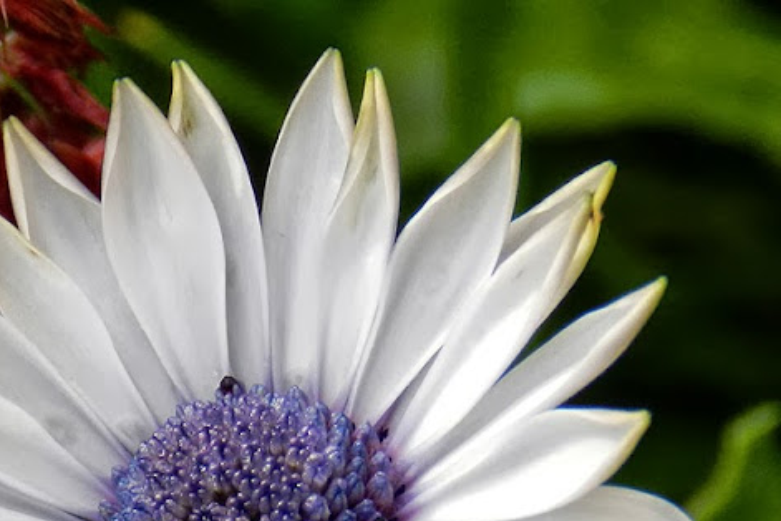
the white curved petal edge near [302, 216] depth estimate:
136 millimeters
